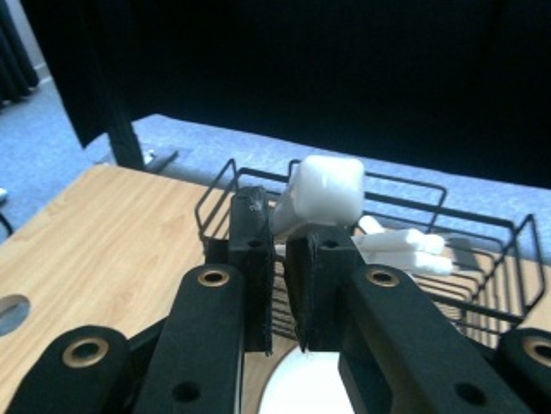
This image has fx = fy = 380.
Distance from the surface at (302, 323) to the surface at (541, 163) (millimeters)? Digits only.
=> 1242
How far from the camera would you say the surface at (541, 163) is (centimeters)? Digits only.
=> 108.8
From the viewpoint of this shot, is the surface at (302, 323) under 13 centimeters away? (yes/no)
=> yes
